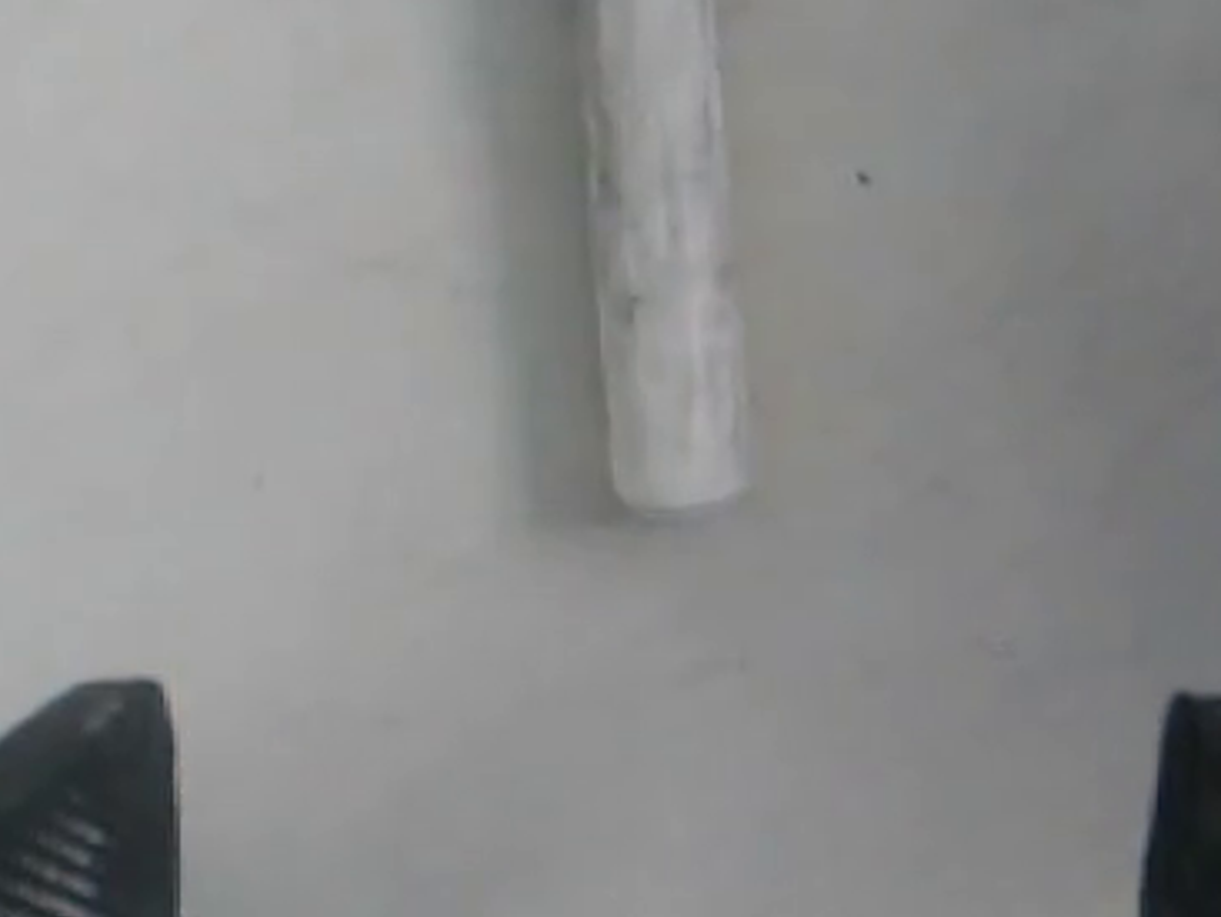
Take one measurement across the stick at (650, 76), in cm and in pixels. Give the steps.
Real size ≈ 1.3 cm
Opposite edges: (586, 81), (719, 71)
Size in the image = √((719 - 586)² + (81 - 71)²) = 133 px
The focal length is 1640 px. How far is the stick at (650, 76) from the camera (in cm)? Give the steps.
Depth = focal length × real size / size in the image = 1640 × 1.3 / 133 = 16.0 cm
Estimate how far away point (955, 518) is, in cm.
17.3
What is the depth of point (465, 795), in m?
0.181
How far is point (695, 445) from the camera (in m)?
0.164
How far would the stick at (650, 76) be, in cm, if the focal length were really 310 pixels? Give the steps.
Depth = focal length × real size / size in the image = 310 × 1.3 / 133 = 3.0 cm
